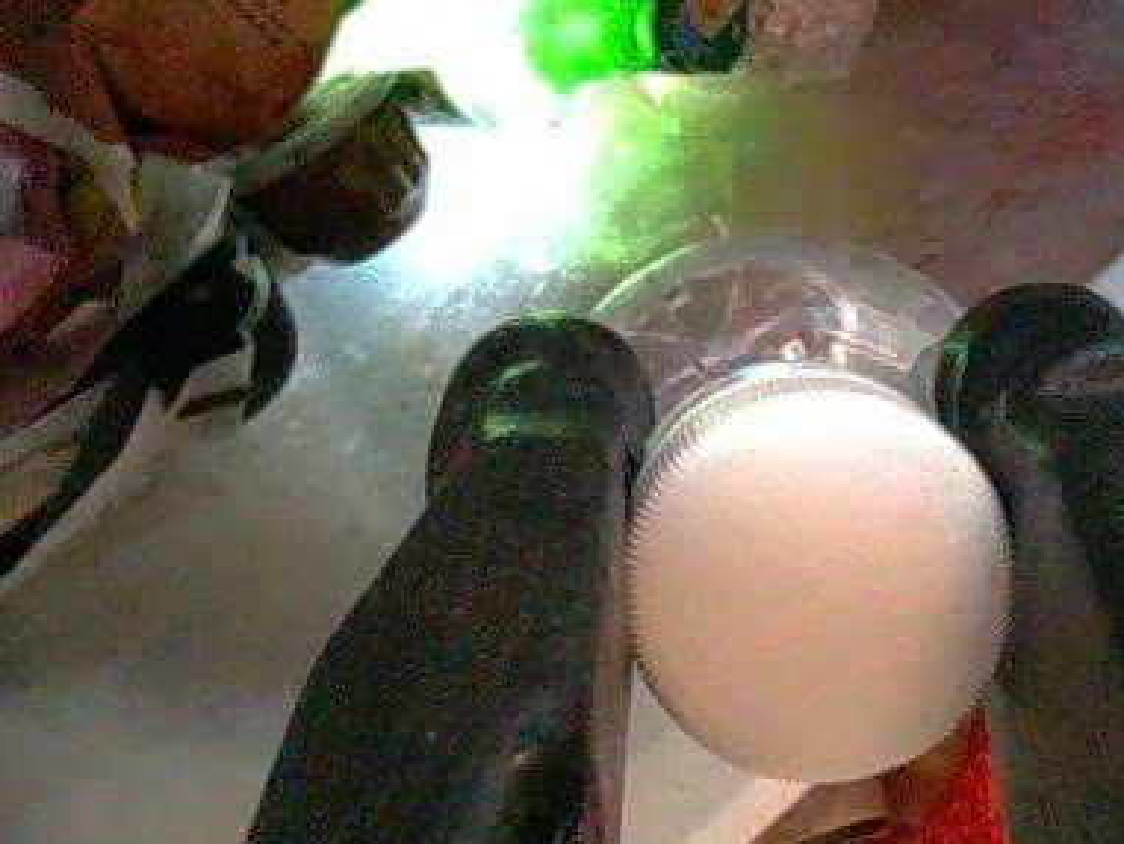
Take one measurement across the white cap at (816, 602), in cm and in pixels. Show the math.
Real size ≈ 2.9 cm
Opposite edges: (807, 780), (829, 371)
Apparent size = √((829 − 807)² + (780 − 371)²) = 410 px
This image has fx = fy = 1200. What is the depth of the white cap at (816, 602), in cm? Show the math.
Depth = focal length × real size ÷ apparent size = 1200 × 2.9 ÷ 410 = 8.5 cm
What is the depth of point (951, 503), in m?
0.083
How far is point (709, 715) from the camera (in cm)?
8.6
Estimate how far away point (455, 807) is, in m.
0.057
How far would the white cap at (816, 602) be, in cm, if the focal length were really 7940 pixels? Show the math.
Depth = focal length × real size ÷ apparent size = 7940 × 2.9 ÷ 410 = 56.2 cm
